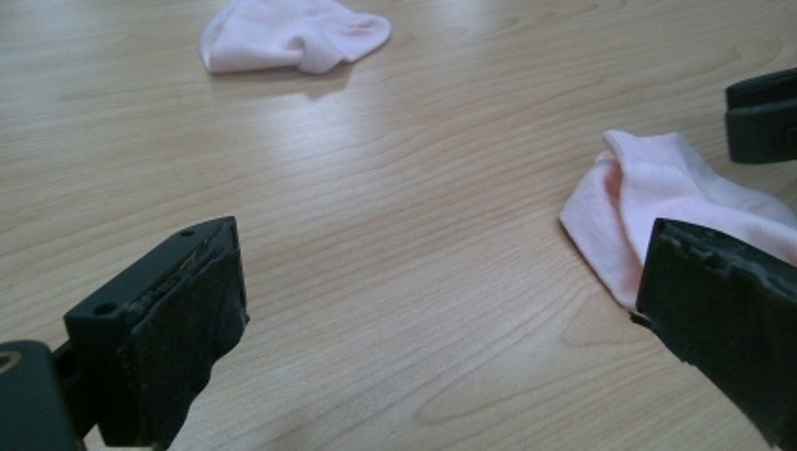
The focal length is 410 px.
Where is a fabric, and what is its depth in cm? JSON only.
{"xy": [309, 34], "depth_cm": 23.7}
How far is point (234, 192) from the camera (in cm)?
18.1
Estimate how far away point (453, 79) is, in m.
0.253
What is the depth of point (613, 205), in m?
0.170
